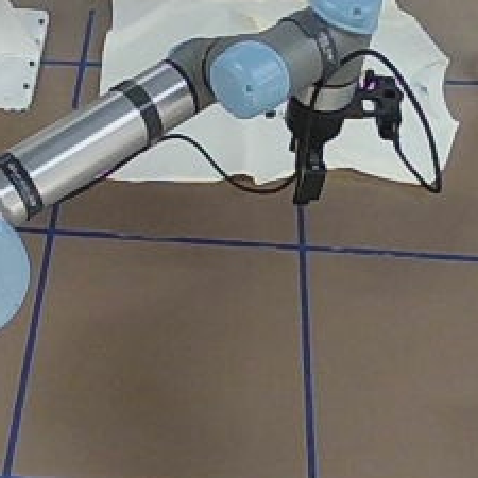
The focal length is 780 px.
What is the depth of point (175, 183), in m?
1.309
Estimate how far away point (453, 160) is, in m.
1.349
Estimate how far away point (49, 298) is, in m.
1.185
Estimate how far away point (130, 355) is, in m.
1.122
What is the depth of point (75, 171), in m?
0.848
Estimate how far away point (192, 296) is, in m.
1.184
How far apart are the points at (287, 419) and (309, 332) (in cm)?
14.5
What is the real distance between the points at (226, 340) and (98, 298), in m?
0.202
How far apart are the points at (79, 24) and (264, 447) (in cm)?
92.4
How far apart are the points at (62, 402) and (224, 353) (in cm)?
23.9
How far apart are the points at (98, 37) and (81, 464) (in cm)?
85.7
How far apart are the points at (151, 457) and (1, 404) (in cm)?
22.3
